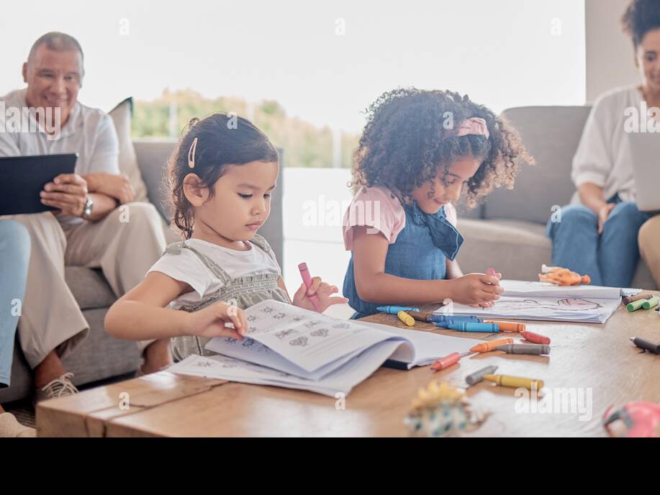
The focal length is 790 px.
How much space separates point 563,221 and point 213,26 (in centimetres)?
502

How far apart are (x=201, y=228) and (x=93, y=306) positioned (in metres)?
1.06

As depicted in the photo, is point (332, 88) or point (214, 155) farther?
point (332, 88)

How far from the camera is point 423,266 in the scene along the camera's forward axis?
5.38 ft

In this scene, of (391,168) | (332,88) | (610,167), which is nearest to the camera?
(391,168)

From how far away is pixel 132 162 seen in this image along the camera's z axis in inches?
106

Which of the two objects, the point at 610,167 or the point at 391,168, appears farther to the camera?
the point at 610,167

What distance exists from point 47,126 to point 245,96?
4792 millimetres

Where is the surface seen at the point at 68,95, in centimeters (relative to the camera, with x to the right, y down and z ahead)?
(-77, -45, 232)

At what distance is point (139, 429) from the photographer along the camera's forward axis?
0.72m

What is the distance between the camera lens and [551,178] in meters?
2.89

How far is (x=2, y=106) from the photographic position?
229cm

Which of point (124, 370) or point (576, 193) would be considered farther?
point (576, 193)

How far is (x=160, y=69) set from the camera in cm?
666

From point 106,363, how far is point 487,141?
1241 millimetres

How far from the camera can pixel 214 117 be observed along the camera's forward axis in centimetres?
127

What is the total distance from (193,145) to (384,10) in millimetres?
5076

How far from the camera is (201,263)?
116cm

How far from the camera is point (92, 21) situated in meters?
5.51

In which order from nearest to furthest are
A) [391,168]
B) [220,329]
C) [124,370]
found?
[220,329] → [391,168] → [124,370]

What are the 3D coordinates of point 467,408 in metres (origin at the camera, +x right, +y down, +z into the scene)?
(0.13, 0.15, 0.75)

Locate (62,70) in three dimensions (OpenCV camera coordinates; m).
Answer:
(-0.76, -0.50, 2.26)

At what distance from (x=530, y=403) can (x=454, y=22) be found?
16.1 feet
